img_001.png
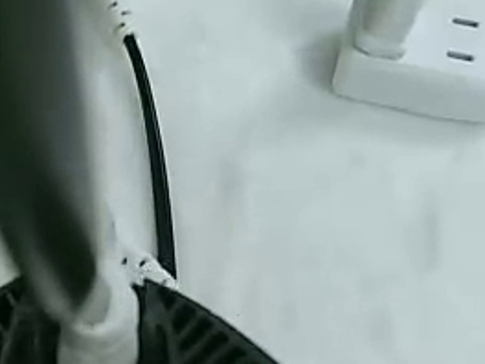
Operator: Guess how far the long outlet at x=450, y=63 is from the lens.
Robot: Approx. 9.1 inches.
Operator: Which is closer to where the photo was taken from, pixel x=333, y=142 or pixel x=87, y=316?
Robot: Pixel x=87, y=316.
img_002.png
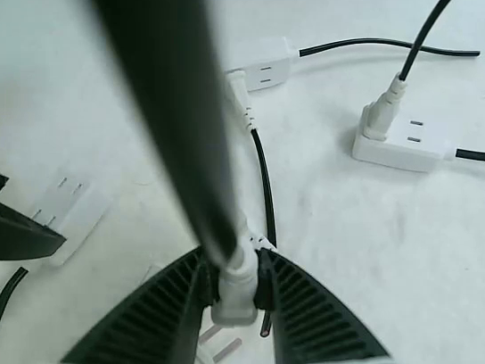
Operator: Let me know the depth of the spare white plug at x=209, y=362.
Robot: Approx. 7.4 inches.
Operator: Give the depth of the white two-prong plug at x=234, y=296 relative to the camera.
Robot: Approx. 4.8 inches.
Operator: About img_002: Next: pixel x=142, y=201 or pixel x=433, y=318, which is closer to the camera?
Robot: Pixel x=433, y=318.
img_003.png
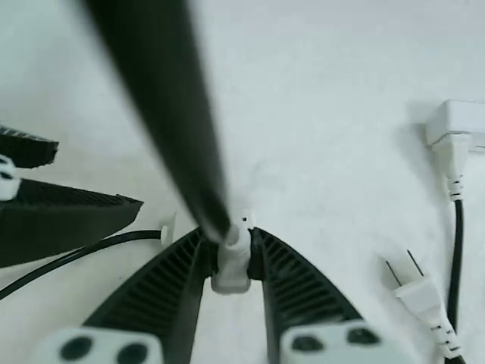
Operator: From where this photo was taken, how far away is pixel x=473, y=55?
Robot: Approx. 9.6 inches.
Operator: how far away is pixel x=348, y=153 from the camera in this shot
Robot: Approx. 8.6 inches.
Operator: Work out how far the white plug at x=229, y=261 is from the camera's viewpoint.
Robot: Approx. 4.9 inches.
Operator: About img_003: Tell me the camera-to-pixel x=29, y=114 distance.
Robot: Approx. 9.3 inches.
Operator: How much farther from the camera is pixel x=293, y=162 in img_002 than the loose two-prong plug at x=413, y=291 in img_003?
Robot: 2.6 inches.
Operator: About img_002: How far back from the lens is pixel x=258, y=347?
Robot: Approx. 7.6 inches.
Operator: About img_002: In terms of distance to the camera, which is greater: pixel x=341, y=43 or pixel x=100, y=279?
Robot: Pixel x=341, y=43.
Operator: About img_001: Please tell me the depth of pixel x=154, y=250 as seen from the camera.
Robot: Approx. 8.7 inches.
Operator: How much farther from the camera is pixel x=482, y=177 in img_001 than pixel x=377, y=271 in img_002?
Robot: 1.2 inches.
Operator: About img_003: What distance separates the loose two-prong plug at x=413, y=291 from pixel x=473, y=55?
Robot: Approx. 7.0 inches.
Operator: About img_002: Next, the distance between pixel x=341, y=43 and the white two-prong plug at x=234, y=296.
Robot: Approx. 8.5 inches.
